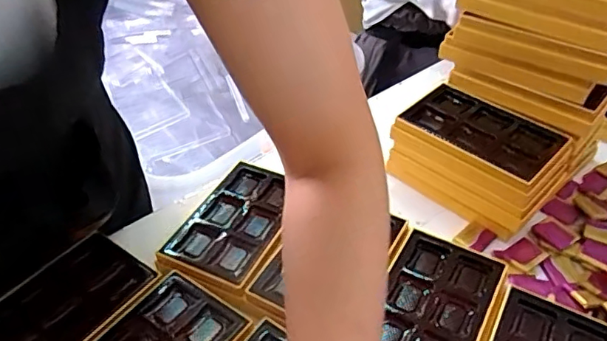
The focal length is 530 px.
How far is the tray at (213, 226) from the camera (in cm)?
57.2
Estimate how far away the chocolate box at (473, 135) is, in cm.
58.6
